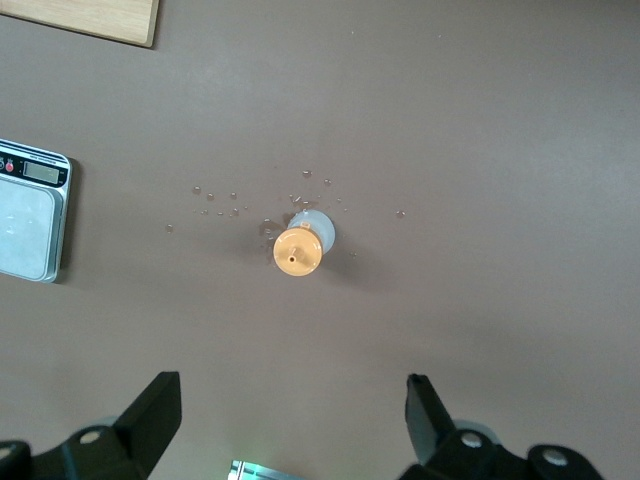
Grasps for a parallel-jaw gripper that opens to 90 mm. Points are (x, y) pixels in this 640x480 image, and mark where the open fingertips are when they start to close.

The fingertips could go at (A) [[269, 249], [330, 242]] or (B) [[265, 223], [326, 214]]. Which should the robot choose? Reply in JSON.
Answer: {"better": "A", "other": "slips"}

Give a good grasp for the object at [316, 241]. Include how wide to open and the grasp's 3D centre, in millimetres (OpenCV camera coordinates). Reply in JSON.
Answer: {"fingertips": [[274, 228], [324, 269]], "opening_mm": 73, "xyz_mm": [-26, 9, 437]}

